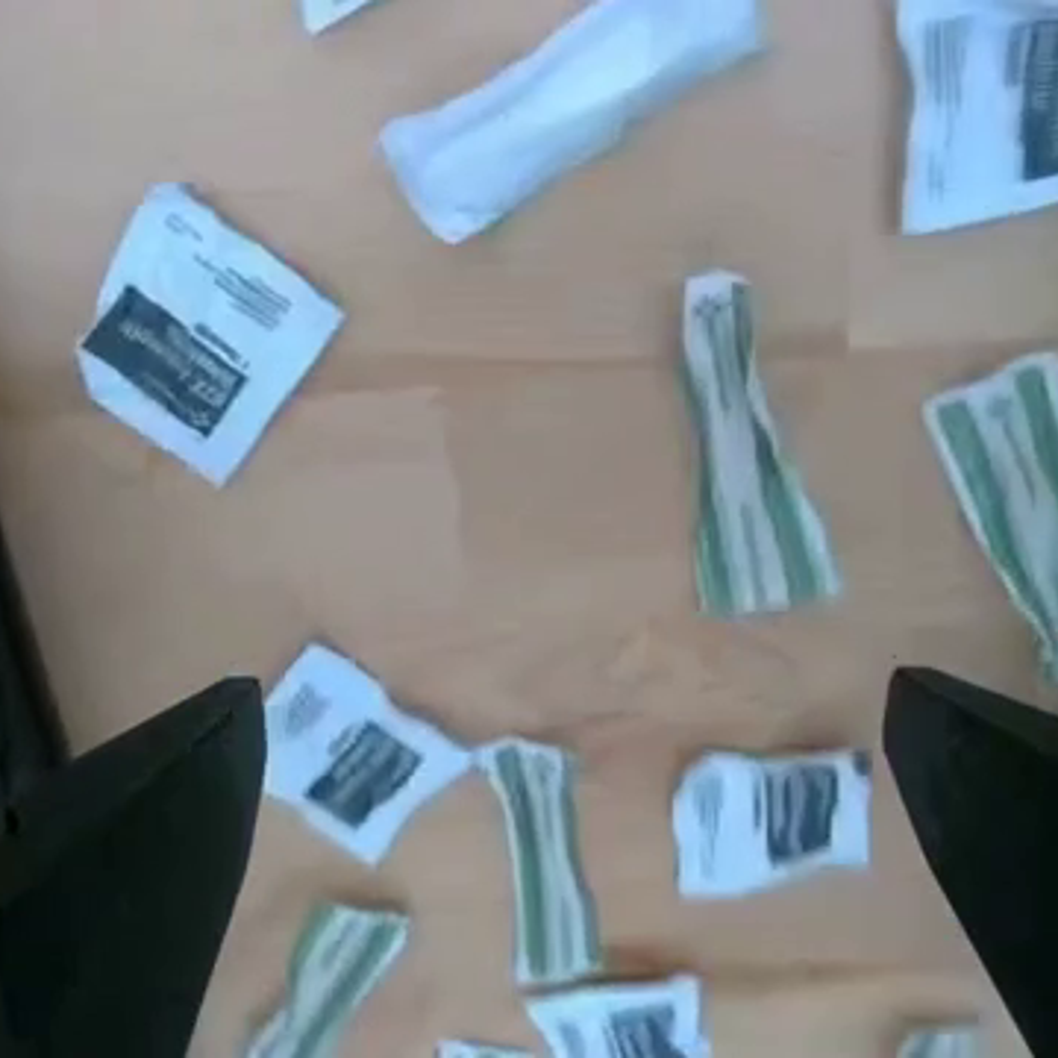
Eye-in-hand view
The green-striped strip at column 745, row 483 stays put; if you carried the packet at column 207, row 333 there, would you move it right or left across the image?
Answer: Right
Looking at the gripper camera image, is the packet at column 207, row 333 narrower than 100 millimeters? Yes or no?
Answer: Yes
